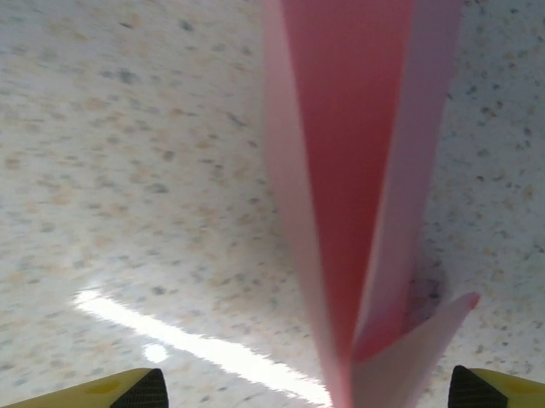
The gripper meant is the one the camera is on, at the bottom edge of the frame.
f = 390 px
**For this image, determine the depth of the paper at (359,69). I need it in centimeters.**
About 12.6 centimetres.

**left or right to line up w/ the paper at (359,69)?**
Right.

